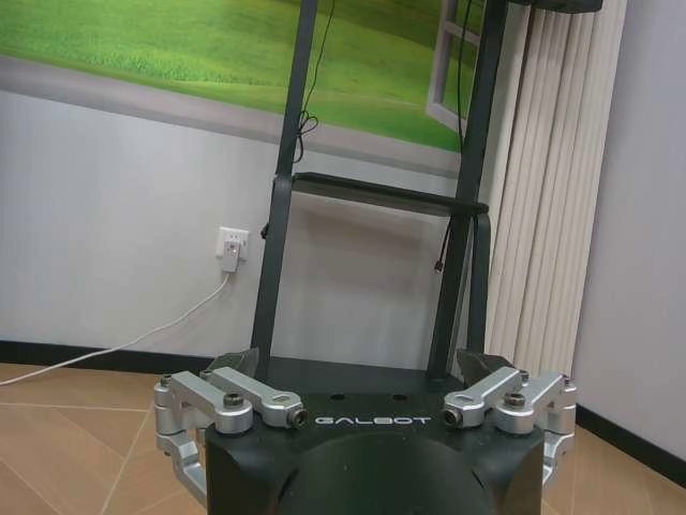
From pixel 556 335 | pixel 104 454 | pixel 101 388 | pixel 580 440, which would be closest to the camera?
pixel 104 454

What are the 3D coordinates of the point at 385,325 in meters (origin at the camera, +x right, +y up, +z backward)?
(0.152, -0.202, -1.317)

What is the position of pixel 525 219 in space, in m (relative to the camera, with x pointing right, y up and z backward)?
(0.554, 0.123, -1.226)

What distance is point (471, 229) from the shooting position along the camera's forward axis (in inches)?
47.38

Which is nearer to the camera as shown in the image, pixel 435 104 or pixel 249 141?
pixel 249 141

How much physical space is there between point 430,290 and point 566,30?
86.6 cm

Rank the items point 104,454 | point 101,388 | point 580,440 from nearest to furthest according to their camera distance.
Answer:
point 104,454
point 101,388
point 580,440

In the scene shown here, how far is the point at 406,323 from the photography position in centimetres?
133.1

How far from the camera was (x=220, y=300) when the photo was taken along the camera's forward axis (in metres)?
1.198

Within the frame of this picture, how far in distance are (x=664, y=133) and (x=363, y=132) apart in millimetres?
826

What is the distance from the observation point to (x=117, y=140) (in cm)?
109.9

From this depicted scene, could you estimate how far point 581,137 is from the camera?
1.247 metres

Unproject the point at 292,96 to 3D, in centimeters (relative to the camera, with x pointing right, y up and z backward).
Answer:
(-11.4, 42.0, -106.2)

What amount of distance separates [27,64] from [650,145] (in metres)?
1.670

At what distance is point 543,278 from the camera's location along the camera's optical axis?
4.123 feet

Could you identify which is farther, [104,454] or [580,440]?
[580,440]

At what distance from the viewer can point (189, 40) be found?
111.5 cm

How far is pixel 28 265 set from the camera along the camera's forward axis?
1.082 m

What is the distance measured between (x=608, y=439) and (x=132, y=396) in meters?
1.278

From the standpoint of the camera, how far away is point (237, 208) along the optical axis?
1.184 metres

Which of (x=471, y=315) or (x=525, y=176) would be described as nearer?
(x=471, y=315)

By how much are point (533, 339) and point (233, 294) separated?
0.906 m

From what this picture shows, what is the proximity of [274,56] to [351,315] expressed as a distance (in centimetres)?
78.2
